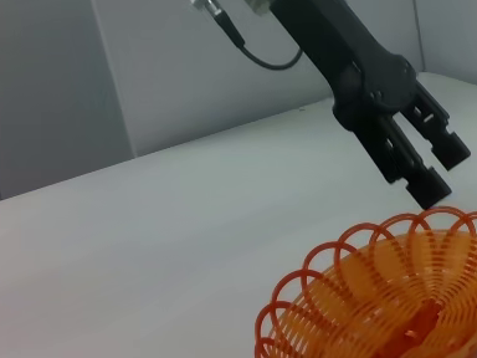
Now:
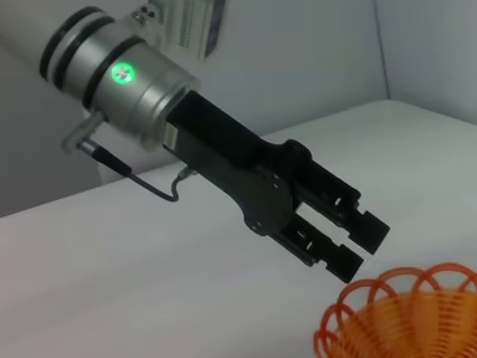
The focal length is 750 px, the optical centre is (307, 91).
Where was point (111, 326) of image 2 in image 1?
[145, 297]
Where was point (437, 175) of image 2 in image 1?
out of view
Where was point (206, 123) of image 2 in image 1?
moved
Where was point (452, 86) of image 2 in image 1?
out of view
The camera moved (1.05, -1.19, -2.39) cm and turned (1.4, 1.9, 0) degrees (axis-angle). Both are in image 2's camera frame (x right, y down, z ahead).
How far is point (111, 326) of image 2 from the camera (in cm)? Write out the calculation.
Same point in image 1: (145, 297)
Lens distortion: small
Corrected for the turn = (145, 297) rotated by (-1.4, -1.9, 0) degrees = (118, 319)
Parallax in x = 118 − 111 = 7 px, too small to triangulate
Depth by eye ≈ 54.9 cm
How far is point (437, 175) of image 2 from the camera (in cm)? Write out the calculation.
Same point in image 1: out of view, so can't triangulate
Depth by eye ≈ 70.8 cm
